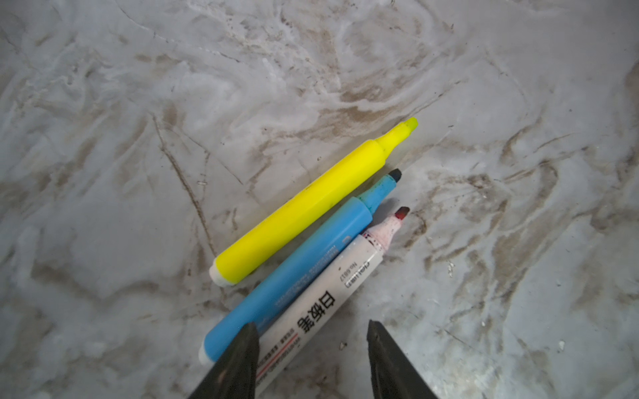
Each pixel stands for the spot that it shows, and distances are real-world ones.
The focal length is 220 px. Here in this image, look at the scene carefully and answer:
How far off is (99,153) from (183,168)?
0.163 feet

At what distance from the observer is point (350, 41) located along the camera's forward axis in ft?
0.431

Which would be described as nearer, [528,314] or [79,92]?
[528,314]

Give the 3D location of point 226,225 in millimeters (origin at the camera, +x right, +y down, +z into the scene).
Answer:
(-47, 9, 118)

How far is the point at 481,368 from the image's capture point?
0.105 m

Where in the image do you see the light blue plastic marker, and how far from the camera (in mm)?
(294, 273), 102 mm

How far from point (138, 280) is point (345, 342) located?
0.357 ft

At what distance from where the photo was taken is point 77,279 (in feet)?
0.382

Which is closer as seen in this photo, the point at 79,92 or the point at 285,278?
the point at 285,278

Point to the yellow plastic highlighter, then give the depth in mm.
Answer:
(311,203), 107 mm

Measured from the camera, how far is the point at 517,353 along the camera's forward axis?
106 millimetres

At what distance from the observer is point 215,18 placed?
0.136 meters

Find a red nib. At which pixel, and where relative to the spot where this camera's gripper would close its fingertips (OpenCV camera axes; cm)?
(402, 213), offset (4.4, -4.7, 1.9)

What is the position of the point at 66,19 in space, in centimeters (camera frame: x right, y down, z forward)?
(-15.4, -10.9, 13.9)

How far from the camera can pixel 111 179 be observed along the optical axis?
0.123 meters

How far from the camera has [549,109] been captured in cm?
12.2

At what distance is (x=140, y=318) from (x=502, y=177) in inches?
7.78

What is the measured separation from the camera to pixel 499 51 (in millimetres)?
128

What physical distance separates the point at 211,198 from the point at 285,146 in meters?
0.047
